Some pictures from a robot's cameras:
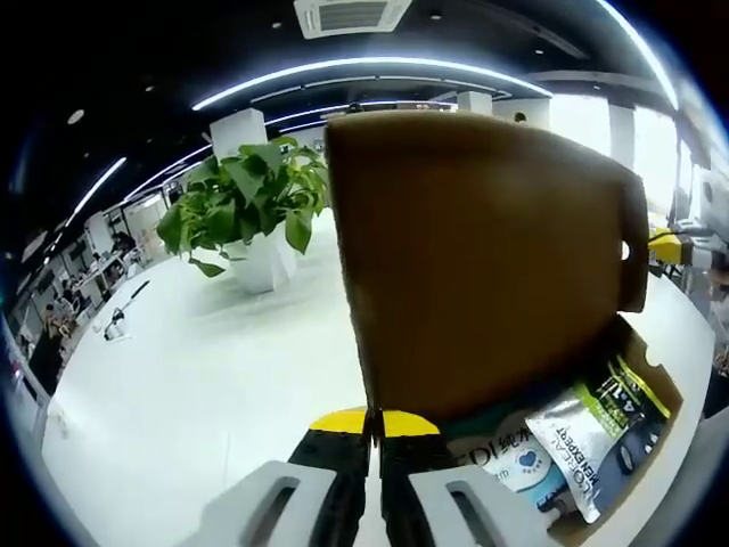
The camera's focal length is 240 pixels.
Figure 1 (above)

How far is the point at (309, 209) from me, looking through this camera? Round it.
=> about 41 cm
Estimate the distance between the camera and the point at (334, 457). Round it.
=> about 7 cm
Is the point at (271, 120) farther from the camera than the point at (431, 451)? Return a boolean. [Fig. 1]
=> true
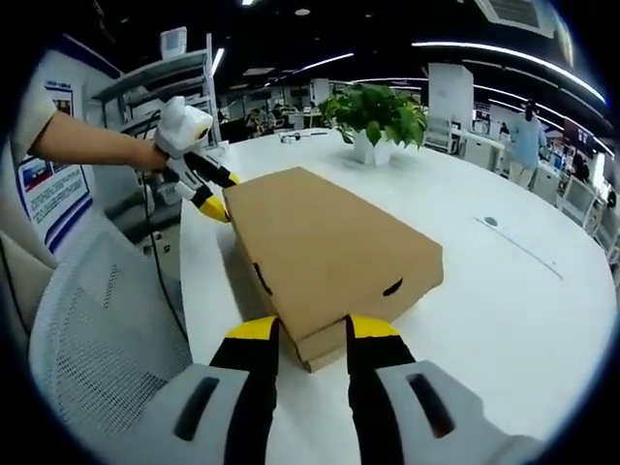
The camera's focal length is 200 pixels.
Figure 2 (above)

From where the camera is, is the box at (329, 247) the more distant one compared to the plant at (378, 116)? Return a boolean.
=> false
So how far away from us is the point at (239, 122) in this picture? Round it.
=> about 251 cm
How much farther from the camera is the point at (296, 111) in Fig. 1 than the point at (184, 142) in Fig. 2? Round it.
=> 425 cm
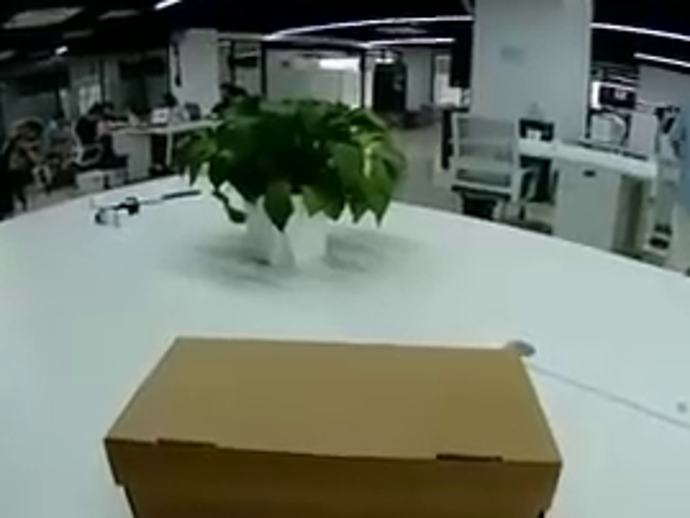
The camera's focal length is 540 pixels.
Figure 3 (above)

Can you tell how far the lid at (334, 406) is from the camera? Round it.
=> about 35 cm
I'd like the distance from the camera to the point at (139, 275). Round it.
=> about 92 cm
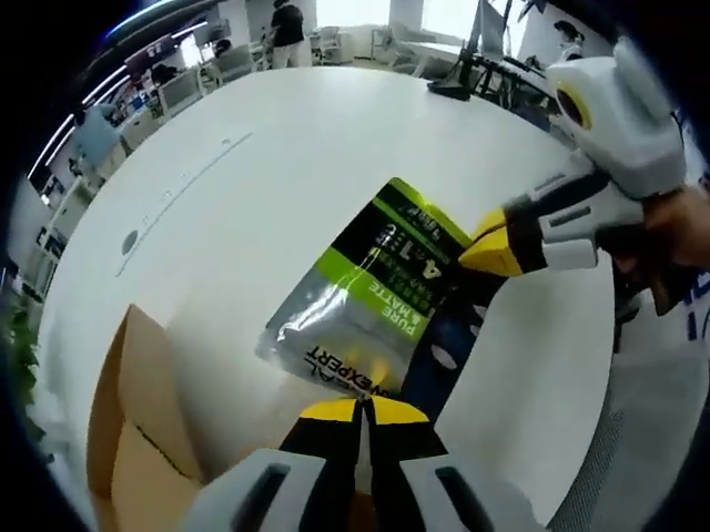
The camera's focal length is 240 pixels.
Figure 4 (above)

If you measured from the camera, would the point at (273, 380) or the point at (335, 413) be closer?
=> the point at (335, 413)
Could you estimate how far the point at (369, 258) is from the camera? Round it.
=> about 14 cm
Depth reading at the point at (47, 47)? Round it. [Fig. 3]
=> about 570 cm
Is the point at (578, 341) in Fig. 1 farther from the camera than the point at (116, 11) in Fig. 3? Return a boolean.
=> false
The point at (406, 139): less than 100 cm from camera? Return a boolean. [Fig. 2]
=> true
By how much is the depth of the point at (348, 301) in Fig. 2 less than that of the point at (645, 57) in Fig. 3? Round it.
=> 552 cm
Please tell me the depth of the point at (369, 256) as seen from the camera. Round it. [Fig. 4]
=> about 14 cm
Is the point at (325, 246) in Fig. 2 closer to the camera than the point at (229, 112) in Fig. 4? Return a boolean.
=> true
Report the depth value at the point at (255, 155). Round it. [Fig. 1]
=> about 28 cm
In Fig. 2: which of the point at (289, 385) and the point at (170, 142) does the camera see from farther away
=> the point at (170, 142)
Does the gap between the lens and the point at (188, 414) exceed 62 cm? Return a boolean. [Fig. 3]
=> false
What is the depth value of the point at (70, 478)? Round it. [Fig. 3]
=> about 41 cm
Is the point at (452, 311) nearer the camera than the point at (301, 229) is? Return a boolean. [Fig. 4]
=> true
